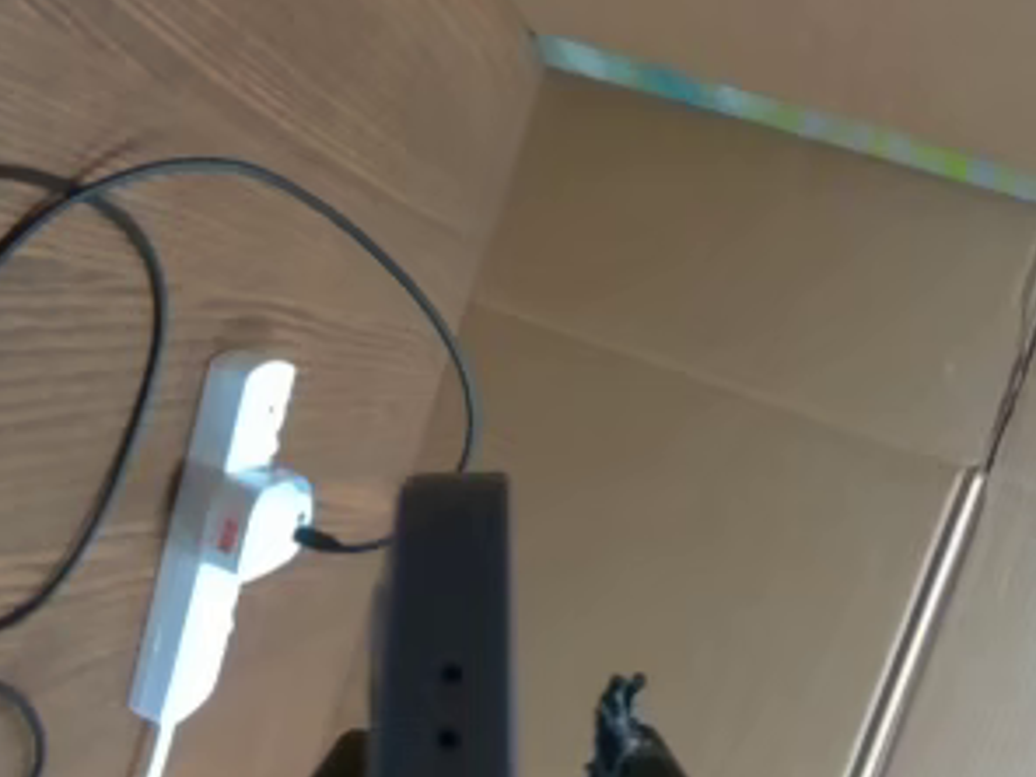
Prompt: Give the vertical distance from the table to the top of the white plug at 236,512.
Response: ~0.051 meters

